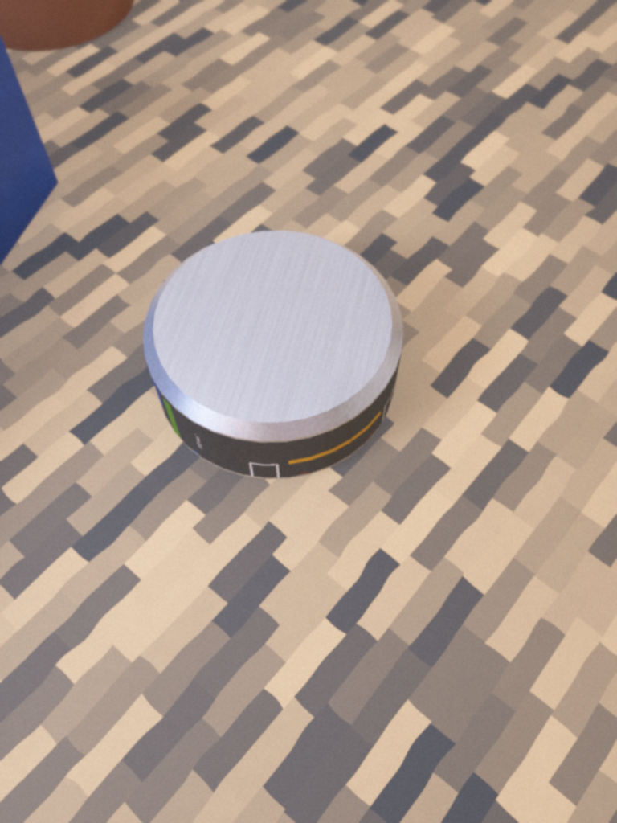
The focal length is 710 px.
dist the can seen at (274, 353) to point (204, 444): 0.036 meters.
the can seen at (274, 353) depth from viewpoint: 0.223 meters.
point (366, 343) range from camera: 0.225 meters.
